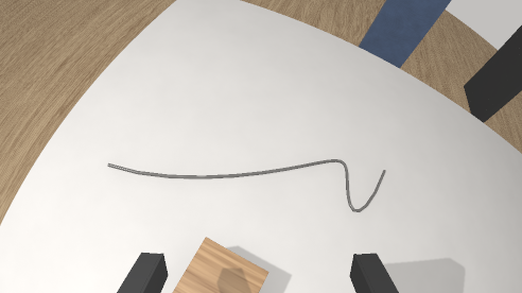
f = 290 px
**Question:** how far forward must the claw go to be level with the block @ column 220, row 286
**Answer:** Around 5.2 centimetres

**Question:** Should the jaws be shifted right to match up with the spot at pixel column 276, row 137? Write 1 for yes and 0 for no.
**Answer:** 1

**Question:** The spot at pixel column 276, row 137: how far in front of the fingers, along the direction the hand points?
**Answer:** Around 22.3 centimetres

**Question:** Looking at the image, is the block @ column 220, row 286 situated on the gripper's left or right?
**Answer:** Left

